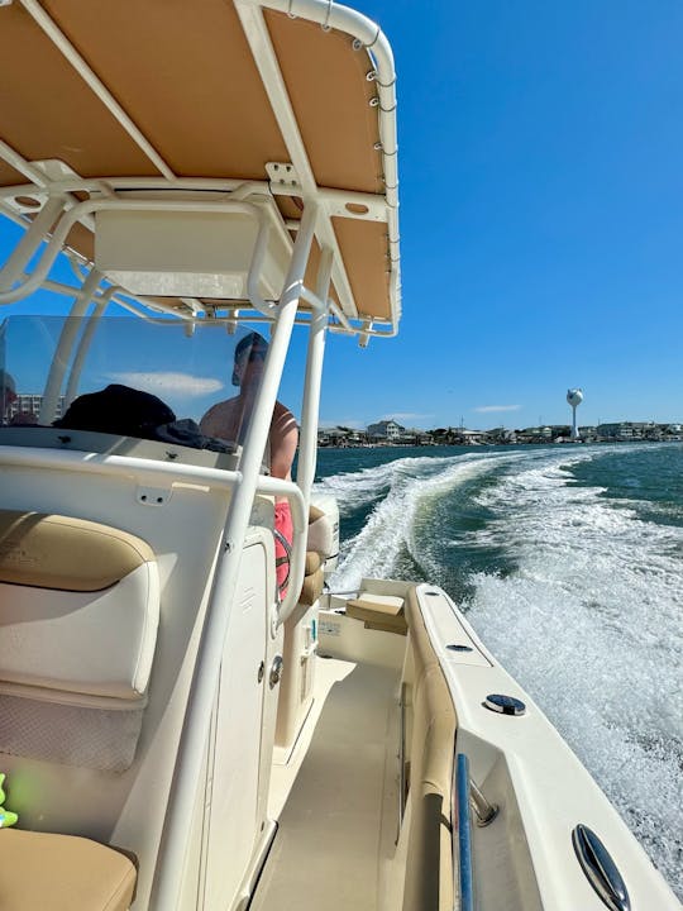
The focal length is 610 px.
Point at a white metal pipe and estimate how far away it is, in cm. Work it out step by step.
Pixel: (314, 384)
Endpoints: (306, 502), (326, 249)
Apparent span = sqrt((326 - 306)^2 + (502 - 249)^2) = 254 px
Real span: about 107.6 cm
Distance = focal length * real span / apparent span = 610 * 107.6 / 254 = 258.4 cm
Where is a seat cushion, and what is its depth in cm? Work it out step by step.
Pixel: (378, 611)
Endpoints: (347, 601), (405, 620)
Apparent span = sqrt((405 - 347)^2 + (620 - 601)^2) = 61 px
Real span: about 45.1 cm
Distance = focal length * real span / apparent span = 610 * 45.1 / 61 = 451.0 cm
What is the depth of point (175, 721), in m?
1.70
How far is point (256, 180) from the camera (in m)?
2.45
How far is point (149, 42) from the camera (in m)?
1.88
